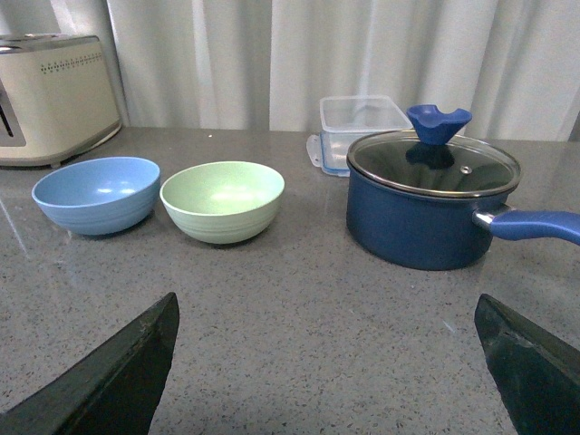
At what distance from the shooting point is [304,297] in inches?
12.37

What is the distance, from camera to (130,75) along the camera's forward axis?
0.70 m

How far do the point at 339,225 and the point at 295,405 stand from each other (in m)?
0.23

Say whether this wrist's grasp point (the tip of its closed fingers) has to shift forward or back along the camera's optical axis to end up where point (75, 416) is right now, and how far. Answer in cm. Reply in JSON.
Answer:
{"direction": "back", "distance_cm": 4.1}

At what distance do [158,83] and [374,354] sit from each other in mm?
669

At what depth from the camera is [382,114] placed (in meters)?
0.69

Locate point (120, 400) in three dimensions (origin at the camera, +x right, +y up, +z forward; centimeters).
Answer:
(-3.4, -3.6, 7.2)

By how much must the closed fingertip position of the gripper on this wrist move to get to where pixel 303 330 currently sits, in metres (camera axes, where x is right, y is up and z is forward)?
(0.002, -0.062, 0.182)

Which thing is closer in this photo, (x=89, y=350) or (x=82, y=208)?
(x=89, y=350)

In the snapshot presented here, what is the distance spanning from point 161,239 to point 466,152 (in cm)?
33.1

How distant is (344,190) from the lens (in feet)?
1.62

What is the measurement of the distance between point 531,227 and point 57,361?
0.36m

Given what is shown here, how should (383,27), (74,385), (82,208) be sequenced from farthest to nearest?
(383,27), (82,208), (74,385)

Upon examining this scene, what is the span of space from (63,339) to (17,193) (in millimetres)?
332

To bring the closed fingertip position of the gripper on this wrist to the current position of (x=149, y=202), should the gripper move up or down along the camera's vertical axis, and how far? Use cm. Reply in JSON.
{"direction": "up", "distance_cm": 4.4}

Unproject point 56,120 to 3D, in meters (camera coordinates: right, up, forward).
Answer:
(-0.358, 0.155, 0.547)

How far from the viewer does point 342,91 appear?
69.6 centimetres

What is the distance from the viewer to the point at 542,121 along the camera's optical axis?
2.242ft

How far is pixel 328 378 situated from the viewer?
245mm

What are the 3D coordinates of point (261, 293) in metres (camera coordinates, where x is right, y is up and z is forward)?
(-0.026, -0.063, 0.319)

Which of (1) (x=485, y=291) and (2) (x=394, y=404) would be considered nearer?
(2) (x=394, y=404)

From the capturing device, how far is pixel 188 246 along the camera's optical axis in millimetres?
383

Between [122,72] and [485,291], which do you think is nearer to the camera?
[485,291]

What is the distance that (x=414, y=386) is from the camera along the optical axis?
23.9 centimetres

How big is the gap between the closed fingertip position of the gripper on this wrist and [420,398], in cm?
17.7

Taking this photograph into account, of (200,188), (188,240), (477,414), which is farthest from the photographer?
(200,188)

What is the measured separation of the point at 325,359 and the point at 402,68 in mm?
576
